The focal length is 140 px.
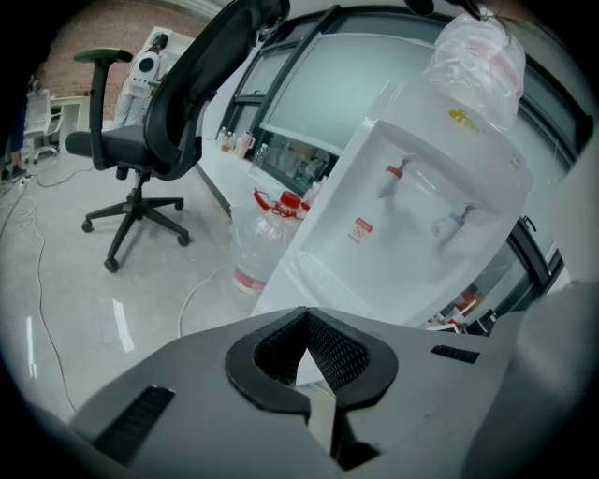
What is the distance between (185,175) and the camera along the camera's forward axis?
122.7cm

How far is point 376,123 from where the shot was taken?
166mm

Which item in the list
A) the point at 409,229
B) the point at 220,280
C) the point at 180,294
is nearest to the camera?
the point at 409,229

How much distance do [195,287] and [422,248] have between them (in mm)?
751

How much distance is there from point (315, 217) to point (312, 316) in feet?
0.620

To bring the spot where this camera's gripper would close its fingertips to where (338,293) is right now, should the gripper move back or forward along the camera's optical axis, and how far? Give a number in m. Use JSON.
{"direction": "forward", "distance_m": 0.145}

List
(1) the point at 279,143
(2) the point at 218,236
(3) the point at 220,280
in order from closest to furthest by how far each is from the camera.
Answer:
(3) the point at 220,280 < (2) the point at 218,236 < (1) the point at 279,143

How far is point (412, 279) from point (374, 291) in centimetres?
7.1

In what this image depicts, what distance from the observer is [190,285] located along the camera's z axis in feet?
1.646

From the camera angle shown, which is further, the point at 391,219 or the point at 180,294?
the point at 180,294

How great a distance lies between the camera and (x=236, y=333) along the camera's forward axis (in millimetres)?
67

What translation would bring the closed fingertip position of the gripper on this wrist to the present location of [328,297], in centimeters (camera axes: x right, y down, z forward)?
(3.9, 5.4, 13.1)

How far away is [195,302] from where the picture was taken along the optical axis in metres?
0.461

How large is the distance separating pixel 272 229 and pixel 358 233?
0.232 m

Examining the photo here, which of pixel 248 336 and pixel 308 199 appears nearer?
pixel 248 336

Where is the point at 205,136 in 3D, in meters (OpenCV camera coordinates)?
(-1.318, -1.396, 1.467)

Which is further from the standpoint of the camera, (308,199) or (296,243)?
(308,199)

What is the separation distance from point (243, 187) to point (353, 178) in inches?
34.30

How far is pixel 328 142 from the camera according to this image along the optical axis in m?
0.876

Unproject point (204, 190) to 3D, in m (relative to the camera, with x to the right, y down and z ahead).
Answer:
(-0.939, -0.461, 1.175)

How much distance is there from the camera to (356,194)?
0.231 meters

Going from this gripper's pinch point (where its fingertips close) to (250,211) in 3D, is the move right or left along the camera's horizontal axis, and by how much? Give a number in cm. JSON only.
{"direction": "left", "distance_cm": 15.7}

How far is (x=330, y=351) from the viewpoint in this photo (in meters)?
0.075

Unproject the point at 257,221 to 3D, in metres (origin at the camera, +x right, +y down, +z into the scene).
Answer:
(-0.125, -0.048, 0.390)

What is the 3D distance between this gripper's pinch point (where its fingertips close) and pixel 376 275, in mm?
177

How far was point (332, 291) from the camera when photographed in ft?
0.837

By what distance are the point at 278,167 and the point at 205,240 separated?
932 mm
